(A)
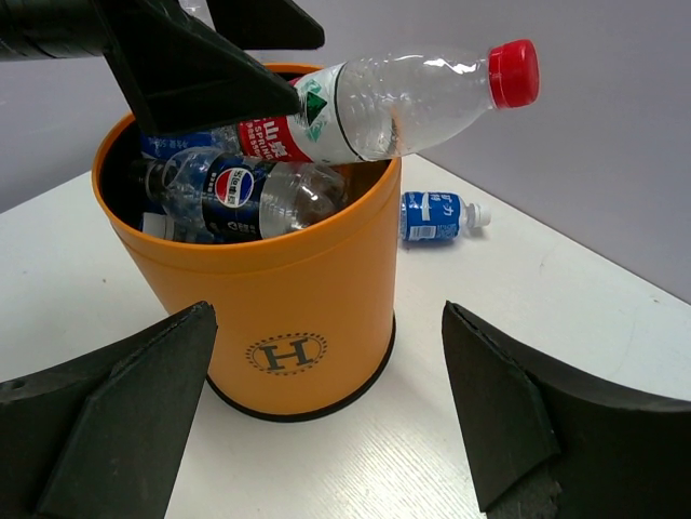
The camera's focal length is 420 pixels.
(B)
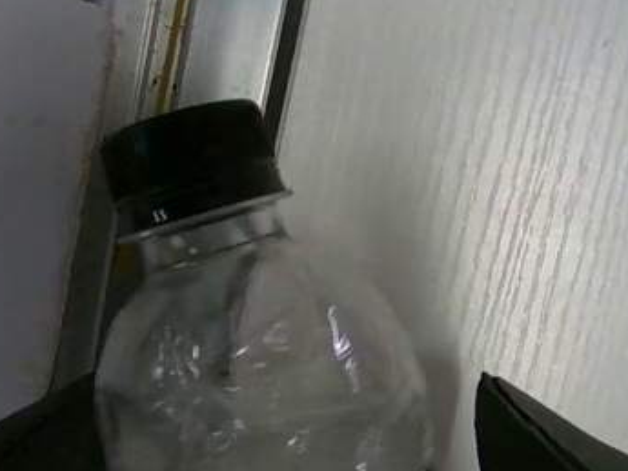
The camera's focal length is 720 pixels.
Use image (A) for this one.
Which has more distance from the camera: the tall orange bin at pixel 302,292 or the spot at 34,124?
the spot at 34,124

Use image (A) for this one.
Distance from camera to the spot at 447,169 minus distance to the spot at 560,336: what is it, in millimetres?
190 mm

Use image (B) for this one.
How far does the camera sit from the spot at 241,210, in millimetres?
118 mm

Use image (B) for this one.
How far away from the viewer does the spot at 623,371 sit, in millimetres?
156 mm

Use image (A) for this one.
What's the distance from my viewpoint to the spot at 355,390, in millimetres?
432 mm

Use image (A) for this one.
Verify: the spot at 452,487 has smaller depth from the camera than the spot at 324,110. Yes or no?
no

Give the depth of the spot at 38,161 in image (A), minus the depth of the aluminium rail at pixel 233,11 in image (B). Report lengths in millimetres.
536 mm

